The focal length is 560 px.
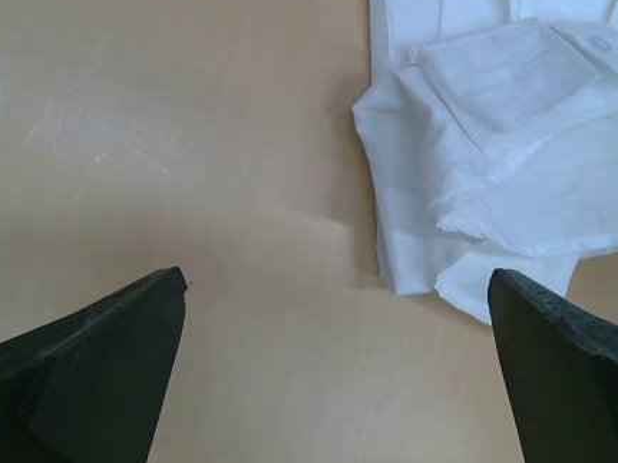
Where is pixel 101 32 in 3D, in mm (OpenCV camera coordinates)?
(-88, -85, 244)

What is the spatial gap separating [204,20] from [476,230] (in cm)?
15.5

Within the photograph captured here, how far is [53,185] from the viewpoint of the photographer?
0.240 metres

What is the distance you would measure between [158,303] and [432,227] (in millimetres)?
165

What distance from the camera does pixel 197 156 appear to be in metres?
0.256

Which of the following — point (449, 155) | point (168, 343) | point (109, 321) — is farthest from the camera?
point (449, 155)

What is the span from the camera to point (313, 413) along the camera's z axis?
276mm

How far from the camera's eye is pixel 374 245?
282mm

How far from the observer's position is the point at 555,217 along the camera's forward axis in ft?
0.894

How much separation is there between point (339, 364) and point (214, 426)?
0.212ft

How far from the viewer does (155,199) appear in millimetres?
252

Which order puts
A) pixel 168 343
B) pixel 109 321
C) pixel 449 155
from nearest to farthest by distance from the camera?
pixel 109 321 → pixel 168 343 → pixel 449 155

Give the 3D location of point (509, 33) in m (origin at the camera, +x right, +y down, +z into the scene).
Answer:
(0.100, -0.099, 0.269)

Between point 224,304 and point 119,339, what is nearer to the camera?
point 119,339

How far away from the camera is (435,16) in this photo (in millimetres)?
277

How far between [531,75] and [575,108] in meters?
0.026

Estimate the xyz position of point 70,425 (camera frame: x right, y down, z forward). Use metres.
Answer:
(-0.039, 0.032, 0.096)

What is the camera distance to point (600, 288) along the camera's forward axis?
328 millimetres

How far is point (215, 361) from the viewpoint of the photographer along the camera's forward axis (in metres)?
0.261

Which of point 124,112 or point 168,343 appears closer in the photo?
point 168,343

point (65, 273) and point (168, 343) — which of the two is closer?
point (168, 343)

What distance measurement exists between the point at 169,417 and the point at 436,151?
16.6 cm

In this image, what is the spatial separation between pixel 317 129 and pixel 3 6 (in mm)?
139
